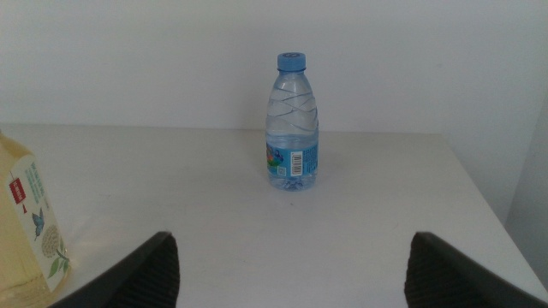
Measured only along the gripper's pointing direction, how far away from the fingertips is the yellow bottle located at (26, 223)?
Approximately 16.2 cm.
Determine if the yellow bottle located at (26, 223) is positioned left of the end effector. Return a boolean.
True
